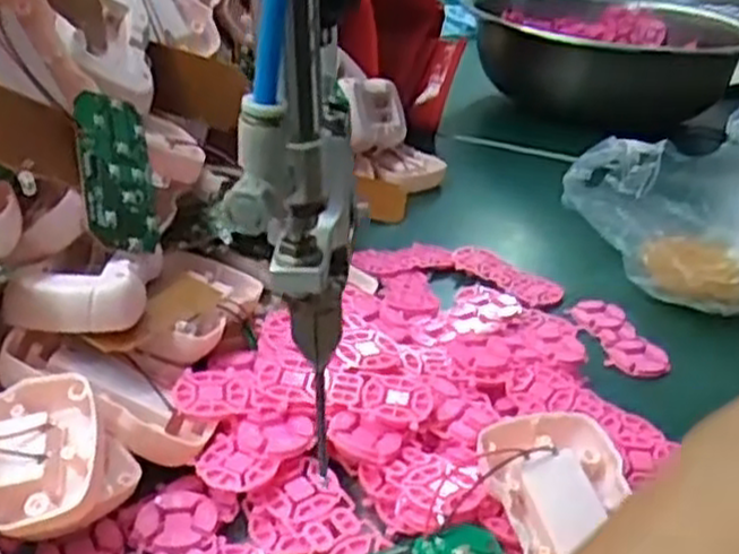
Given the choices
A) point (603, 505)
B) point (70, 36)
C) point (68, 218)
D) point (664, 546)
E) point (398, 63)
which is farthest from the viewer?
point (398, 63)

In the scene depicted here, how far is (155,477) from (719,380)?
36.8cm

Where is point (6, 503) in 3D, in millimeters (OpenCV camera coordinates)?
(-121, 76, 289)

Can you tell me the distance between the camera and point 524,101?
84.5cm

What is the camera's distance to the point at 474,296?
50.6 cm

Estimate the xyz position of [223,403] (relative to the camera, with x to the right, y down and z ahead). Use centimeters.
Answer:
(-6.1, 5.3, 35.9)

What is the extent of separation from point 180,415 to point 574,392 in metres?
0.186

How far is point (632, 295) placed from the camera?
526 millimetres

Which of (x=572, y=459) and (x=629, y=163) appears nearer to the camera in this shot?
(x=572, y=459)

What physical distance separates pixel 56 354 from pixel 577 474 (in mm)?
215

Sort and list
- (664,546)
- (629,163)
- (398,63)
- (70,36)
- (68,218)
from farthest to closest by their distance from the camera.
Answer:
(398,63) → (629,163) → (70,36) → (68,218) → (664,546)

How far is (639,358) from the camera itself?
18.03 inches

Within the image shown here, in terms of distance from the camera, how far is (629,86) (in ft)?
2.644

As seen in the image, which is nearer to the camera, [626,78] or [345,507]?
[345,507]

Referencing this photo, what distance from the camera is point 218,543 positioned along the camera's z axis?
0.322 m

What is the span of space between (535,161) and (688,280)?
0.889 ft

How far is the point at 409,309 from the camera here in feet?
1.505

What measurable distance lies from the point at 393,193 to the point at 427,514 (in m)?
0.335

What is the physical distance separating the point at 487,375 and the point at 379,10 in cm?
37.5

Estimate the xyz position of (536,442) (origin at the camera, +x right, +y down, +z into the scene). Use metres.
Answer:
(0.069, 0.068, 0.348)

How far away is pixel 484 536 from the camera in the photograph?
320mm

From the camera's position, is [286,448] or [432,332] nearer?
[286,448]

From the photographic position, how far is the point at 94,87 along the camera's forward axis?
1.266ft
